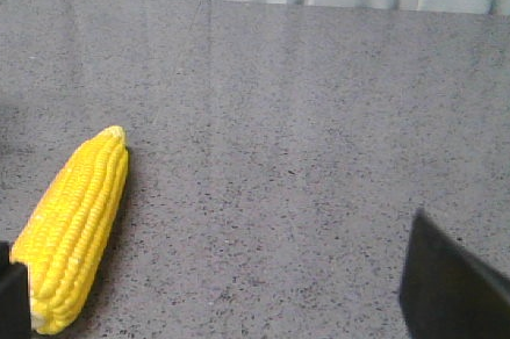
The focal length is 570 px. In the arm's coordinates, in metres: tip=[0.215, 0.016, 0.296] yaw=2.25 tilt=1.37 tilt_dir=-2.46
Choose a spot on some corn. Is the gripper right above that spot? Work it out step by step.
Corn: at (60, 244)
Where the gripper would land: below the picture
Error right in the picture ≈ -0.088 m
Error up in the picture ≈ 0.157 m
Picture right, in the arm's axes = (cos(yaw), sin(yaw)) = (cos(2.25), sin(2.25)) = (-0.628, 0.778)
Picture up, in the arm's axes = (-sin(yaw), cos(yaw)) = (-0.778, -0.628)
Move = error right * picture right + error up * picture up = -0.088 * (-0.628, 0.778) + 0.157 * (-0.778, -0.628) = (-0.067, -0.167) m
Target = tip + move = (0.215, 0.016) + (-0.067, -0.167) = (0.148, -0.151) m
Distance to move = sqrt((-0.067)^2 + (-0.167)^2) = 0.180 m
Lined up (within 0.02 m)? 0.180 >= 0.02, so no
